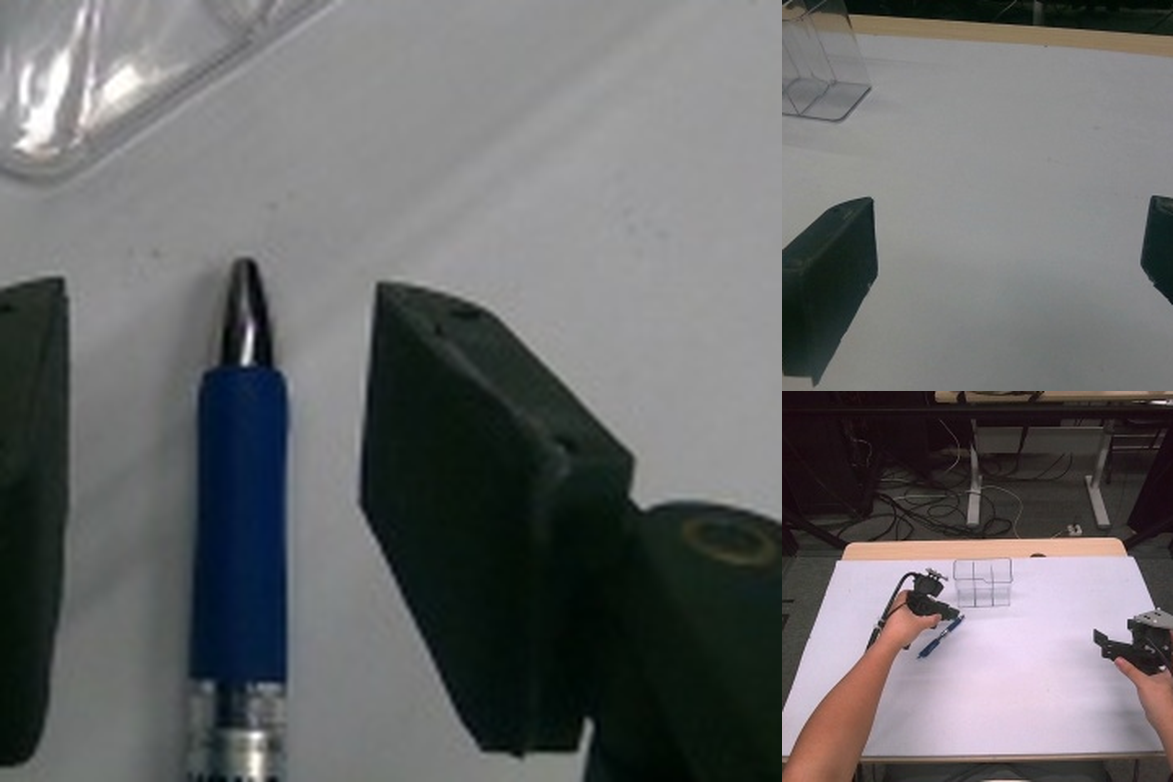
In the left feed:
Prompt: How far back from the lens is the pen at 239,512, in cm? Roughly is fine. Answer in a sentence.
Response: The pen at 239,512 appears at a camera distance of 13 cm.

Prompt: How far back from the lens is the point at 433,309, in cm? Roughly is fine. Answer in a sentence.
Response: The point at 433,309 appears at a camera distance of 10 cm.

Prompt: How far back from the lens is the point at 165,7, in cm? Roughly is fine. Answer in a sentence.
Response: The point at 165,7 appears at a camera distance of 15 cm.

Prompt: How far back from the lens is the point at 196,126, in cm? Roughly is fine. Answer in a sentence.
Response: The point at 196,126 appears at a camera distance of 15 cm.

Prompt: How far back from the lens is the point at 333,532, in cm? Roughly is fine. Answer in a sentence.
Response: The point at 333,532 appears at a camera distance of 14 cm.

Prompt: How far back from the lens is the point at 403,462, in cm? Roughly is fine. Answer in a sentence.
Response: The point at 403,462 appears at a camera distance of 10 cm.

